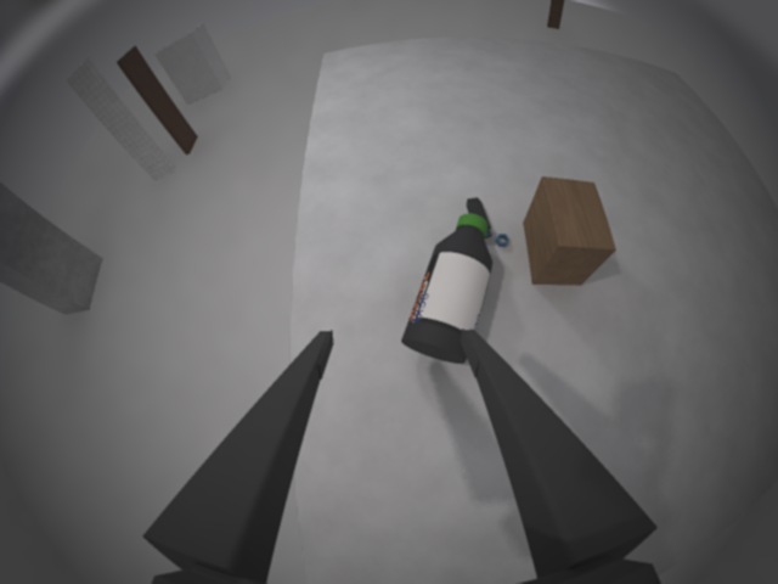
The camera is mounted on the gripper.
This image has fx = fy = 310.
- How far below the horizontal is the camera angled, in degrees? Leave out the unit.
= 67
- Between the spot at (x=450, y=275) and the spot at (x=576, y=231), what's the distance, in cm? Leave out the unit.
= 11.5
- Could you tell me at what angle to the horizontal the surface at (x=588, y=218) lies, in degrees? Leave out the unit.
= 0
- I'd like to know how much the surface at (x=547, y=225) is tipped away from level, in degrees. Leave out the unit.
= 89
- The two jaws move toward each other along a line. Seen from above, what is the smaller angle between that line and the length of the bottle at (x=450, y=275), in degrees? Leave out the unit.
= 69
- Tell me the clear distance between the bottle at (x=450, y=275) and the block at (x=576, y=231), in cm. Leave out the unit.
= 4.7
